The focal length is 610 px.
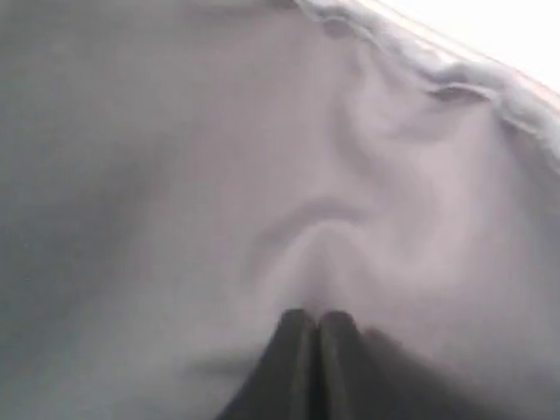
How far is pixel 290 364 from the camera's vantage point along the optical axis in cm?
9.4

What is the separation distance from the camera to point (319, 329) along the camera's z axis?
0.11m

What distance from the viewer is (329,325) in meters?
0.11

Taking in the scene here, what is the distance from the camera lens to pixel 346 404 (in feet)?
0.27

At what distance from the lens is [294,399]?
85mm

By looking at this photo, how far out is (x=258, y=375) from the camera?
0.09 meters
